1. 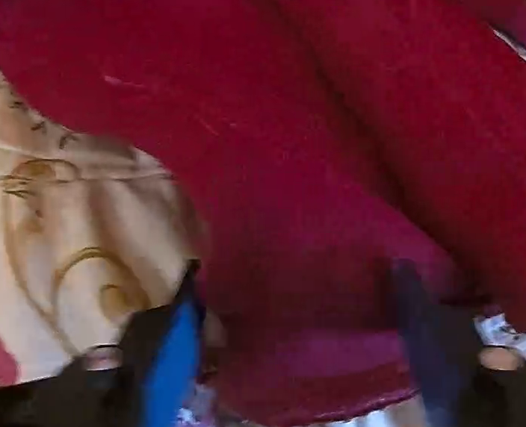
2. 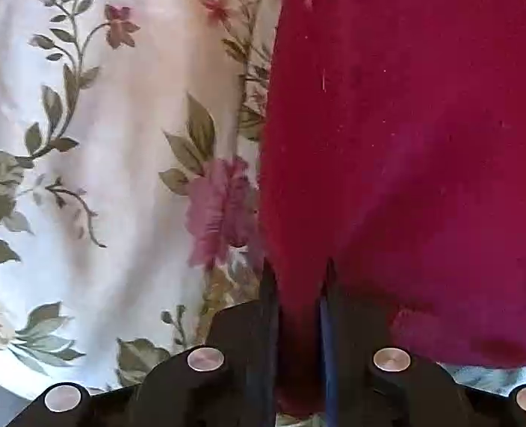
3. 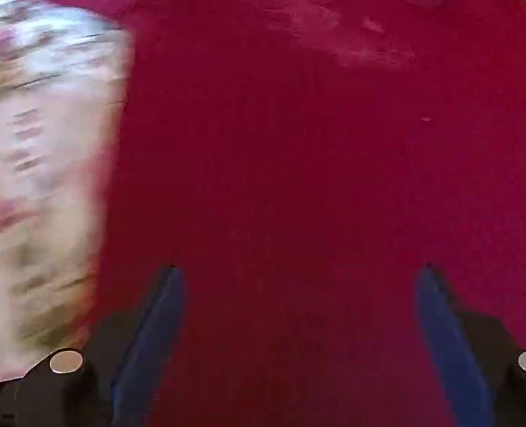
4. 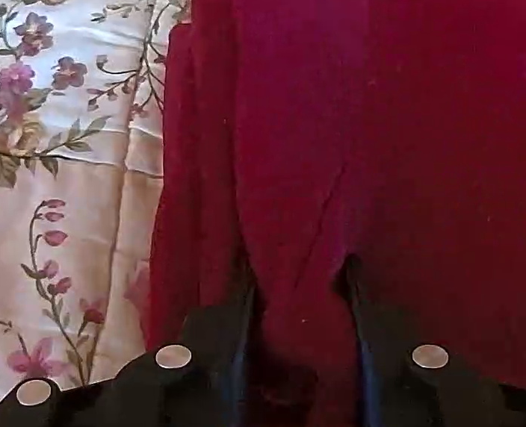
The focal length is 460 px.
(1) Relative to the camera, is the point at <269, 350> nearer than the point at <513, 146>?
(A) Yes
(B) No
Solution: (A) Yes
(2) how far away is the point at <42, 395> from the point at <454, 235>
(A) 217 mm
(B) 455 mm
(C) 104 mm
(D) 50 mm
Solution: (C) 104 mm
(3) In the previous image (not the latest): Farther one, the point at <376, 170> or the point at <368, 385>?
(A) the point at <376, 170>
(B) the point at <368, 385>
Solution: (A) the point at <376, 170>
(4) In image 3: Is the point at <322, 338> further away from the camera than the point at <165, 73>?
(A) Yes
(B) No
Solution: (B) No
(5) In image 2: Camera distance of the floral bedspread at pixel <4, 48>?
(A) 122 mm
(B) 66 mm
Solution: (A) 122 mm
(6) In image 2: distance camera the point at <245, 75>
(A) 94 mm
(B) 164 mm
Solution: (B) 164 mm
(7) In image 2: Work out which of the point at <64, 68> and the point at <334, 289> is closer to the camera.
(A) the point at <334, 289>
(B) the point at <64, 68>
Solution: (A) the point at <334, 289>
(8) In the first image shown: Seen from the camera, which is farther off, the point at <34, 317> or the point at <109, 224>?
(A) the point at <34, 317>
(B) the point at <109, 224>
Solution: (B) the point at <109, 224>
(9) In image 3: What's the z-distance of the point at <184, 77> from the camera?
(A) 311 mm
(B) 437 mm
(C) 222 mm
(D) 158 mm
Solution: (C) 222 mm
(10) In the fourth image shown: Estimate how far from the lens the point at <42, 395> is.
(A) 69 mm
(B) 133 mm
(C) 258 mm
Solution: (A) 69 mm
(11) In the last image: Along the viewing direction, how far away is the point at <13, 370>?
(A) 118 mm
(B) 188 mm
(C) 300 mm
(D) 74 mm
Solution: (A) 118 mm
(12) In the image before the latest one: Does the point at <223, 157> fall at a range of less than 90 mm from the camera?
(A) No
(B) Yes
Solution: (A) No
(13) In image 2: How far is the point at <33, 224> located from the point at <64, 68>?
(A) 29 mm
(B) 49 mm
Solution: (B) 49 mm
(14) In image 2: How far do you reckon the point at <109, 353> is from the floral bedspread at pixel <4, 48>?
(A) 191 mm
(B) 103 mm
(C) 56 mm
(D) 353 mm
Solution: (B) 103 mm
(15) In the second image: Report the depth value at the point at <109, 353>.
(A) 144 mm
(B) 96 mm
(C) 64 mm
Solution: (A) 144 mm
